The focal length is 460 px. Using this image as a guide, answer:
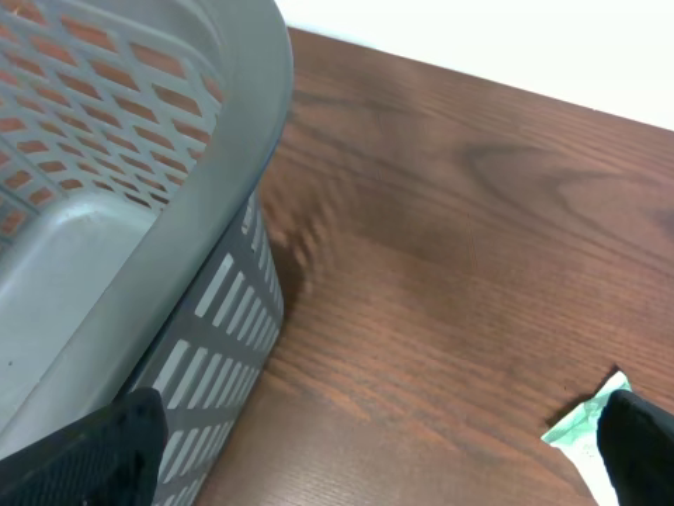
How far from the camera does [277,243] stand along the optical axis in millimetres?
420

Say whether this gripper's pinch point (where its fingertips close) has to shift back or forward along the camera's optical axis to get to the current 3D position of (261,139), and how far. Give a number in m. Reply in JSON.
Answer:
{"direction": "forward", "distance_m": 0.051}

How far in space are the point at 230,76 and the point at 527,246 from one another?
1.073ft

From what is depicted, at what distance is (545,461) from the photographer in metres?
0.338

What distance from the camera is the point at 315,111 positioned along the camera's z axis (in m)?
0.468

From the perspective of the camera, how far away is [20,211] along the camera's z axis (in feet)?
1.324

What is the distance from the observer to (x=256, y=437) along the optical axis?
14.26 inches

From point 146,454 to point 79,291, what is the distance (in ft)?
1.172

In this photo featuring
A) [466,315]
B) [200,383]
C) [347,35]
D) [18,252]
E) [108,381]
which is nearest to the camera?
[108,381]

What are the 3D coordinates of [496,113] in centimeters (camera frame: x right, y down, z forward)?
(16.3, -14.3, 45.3)

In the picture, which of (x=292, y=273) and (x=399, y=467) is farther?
(x=292, y=273)

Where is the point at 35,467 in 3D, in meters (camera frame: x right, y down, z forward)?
(-0.042, 0.030, 0.068)

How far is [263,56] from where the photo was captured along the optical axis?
15.3cm

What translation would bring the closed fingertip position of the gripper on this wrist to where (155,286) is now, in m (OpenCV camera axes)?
(-0.059, -0.025, 0.039)

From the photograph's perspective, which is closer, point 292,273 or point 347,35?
point 292,273

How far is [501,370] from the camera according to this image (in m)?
0.365

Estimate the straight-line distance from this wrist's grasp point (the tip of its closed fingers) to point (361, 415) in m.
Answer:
0.284

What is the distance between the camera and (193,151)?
29.7 cm

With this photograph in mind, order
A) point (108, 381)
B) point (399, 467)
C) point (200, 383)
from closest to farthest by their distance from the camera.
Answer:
point (108, 381) < point (200, 383) < point (399, 467)

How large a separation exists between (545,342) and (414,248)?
0.137m

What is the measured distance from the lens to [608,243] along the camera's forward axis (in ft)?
1.298

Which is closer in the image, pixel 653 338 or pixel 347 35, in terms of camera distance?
pixel 653 338

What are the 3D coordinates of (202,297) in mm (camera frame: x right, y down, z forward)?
(-54, 18, 192)

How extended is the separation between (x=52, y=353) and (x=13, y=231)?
11.0cm

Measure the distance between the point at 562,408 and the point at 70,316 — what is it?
411mm

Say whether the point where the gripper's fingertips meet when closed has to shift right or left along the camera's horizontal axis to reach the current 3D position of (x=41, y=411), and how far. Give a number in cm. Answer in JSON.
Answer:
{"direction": "left", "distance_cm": 8.4}

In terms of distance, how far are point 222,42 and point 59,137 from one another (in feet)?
0.807
